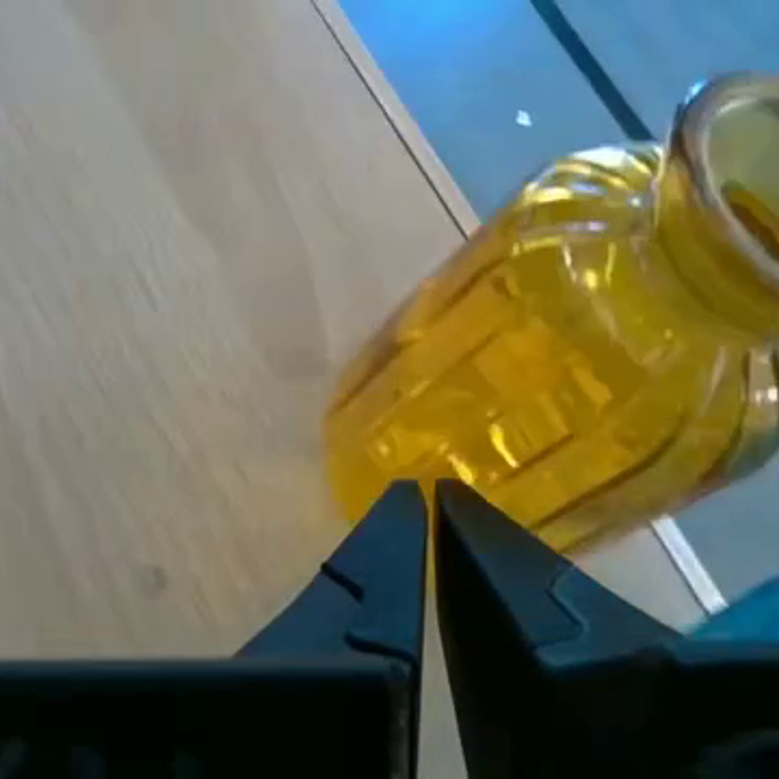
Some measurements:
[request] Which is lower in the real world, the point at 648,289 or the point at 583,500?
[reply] point at 583,500
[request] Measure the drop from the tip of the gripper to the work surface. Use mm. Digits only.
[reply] 57
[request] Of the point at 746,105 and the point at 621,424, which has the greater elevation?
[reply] point at 746,105
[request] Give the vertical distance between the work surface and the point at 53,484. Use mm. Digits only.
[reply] 0
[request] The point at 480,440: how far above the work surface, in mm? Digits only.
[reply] 43
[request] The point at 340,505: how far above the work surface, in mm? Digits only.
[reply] 0
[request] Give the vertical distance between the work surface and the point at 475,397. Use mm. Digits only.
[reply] 46
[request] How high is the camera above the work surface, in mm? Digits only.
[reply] 158
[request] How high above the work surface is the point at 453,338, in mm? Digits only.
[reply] 48
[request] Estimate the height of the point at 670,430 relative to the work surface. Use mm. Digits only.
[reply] 69
